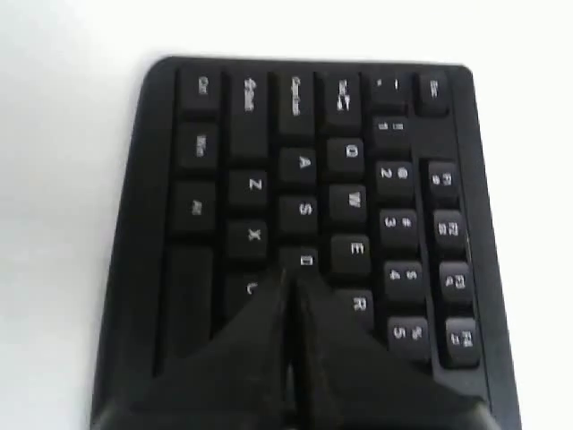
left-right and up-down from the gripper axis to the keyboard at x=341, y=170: 2.1 centimetres right and 2.3 centimetres up
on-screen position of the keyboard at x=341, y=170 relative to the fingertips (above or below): above
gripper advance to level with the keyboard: 6.3 centimetres
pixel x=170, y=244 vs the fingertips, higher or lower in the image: higher
